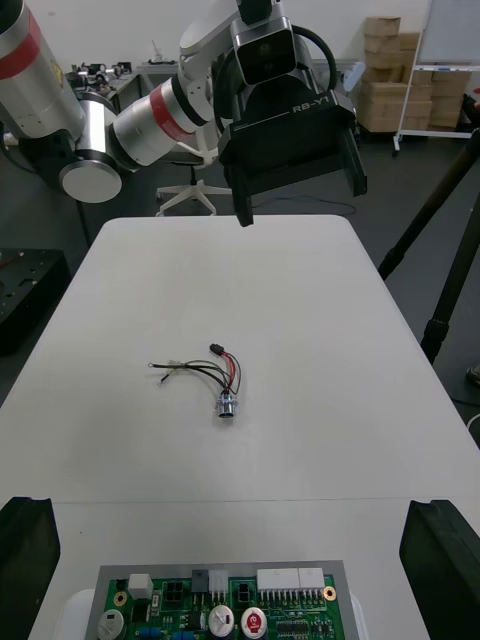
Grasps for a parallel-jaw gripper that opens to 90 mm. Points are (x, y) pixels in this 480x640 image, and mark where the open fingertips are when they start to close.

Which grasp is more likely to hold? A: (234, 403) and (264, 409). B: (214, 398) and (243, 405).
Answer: B

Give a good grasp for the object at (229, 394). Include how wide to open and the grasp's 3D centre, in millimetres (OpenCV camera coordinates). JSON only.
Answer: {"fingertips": [[204, 403], [251, 404]], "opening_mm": 75, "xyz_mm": [-10, 134, 638]}

